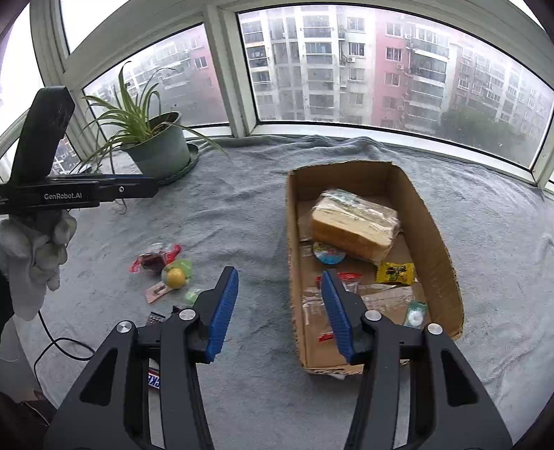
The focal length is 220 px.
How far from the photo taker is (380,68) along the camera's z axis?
31.6 centimetres

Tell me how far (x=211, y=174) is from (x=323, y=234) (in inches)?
10.77

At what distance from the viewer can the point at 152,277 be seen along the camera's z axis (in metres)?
0.29

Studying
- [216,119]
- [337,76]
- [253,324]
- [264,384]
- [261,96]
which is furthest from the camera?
[216,119]

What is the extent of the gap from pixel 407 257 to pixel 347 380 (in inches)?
6.74

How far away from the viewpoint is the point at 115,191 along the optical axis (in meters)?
0.12

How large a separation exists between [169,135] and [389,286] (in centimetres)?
44.7

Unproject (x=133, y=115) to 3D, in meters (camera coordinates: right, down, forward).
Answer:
(-0.280, -0.211, 0.320)

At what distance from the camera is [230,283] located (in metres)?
0.10

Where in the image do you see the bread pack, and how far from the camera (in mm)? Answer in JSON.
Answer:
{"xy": [355, 221], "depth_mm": 239}

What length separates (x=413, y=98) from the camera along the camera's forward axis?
338 mm

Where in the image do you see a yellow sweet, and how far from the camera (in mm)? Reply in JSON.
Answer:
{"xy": [174, 277], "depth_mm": 259}

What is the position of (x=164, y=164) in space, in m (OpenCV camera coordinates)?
(-0.232, -0.123, 0.397)

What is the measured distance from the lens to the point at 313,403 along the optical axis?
0.551ft

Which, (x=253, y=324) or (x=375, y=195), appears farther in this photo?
(x=375, y=195)

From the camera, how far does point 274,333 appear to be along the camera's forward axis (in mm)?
224

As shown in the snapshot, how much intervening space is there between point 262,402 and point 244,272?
16.5 cm

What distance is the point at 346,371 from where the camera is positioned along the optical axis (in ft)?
0.46

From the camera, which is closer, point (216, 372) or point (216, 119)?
point (216, 372)

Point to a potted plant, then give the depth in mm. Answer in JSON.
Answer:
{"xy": [159, 150], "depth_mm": 367}

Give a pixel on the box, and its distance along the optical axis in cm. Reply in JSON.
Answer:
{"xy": [429, 223], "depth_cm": 21.7}
